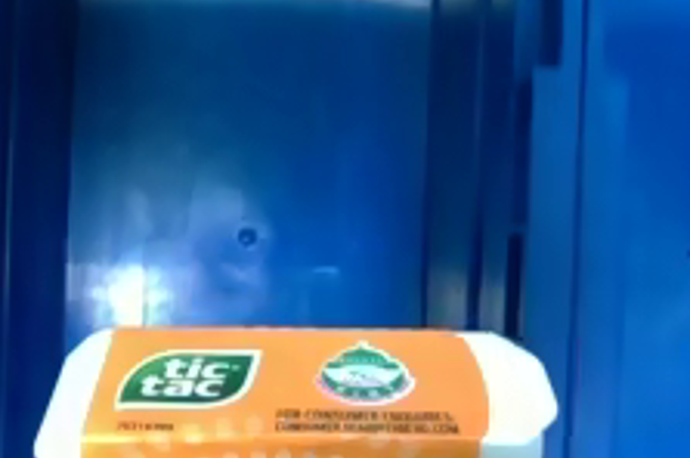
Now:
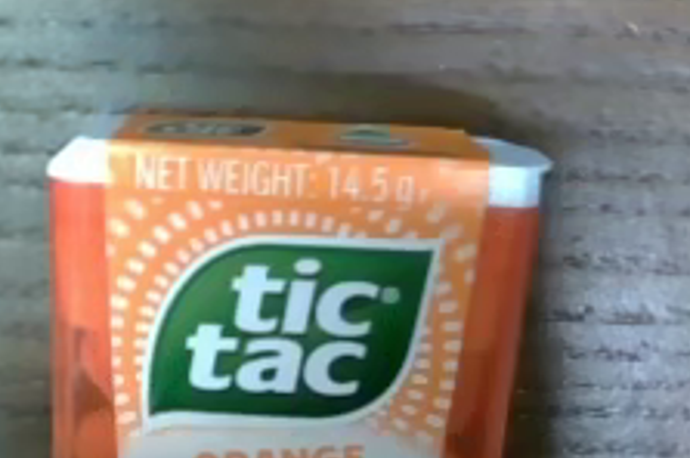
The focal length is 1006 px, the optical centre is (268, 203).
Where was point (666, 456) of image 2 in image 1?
out of view
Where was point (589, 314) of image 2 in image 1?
out of view
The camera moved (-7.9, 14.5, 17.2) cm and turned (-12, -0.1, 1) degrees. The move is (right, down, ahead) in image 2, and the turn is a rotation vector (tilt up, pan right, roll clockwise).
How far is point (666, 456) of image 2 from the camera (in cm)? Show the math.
Same point in image 1: out of view, so can't triangulate
Depth ≈ 9.5 cm
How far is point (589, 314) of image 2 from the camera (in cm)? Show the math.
Same point in image 1: out of view, so can't triangulate
Depth ≈ 9.2 cm
